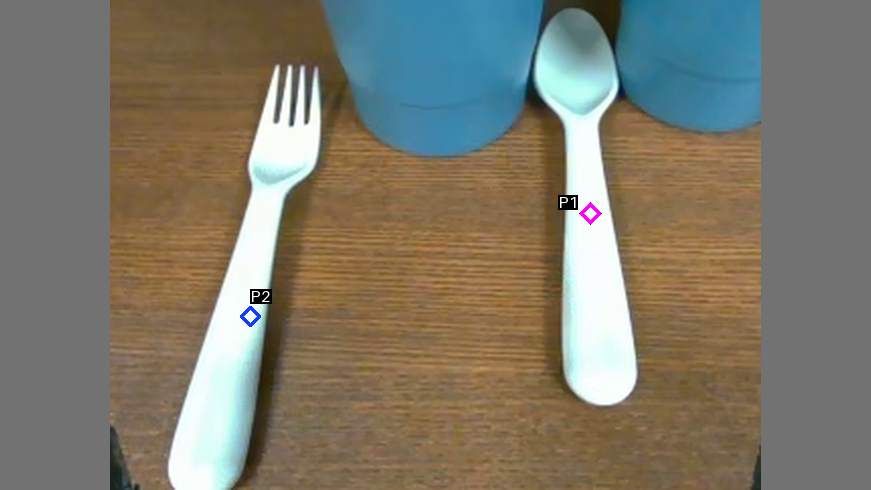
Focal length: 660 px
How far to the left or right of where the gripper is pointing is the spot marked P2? Left by 6 cm
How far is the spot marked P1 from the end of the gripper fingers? 14 cm
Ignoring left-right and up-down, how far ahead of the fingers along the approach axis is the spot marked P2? 10 cm
